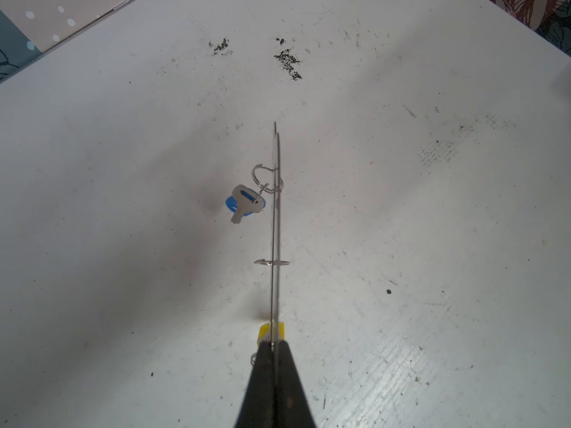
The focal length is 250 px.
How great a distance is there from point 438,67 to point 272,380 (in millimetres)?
392

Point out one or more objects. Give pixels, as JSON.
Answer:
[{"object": "blue-tagged key", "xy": [244, 203]}]

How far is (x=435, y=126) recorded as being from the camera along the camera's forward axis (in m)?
0.31

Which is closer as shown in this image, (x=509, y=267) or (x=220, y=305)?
(x=220, y=305)

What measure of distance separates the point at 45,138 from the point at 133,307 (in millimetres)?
218

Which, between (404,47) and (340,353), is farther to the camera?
(404,47)

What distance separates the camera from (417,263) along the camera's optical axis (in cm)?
26.3

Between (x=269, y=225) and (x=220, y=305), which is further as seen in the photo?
(x=269, y=225)

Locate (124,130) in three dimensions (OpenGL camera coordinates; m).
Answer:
(-0.192, 0.093, -0.282)

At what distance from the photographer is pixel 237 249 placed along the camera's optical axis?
25.4cm

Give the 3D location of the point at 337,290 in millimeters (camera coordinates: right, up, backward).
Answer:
(50, -71, -251)

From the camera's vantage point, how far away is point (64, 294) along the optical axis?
0.766 ft

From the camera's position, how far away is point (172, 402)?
21.7 centimetres

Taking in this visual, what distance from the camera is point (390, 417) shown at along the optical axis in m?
0.23

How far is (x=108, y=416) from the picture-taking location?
8.31 inches

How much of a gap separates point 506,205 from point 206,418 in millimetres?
363

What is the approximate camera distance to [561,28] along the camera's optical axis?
382 mm

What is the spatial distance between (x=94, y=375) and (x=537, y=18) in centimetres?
71.1
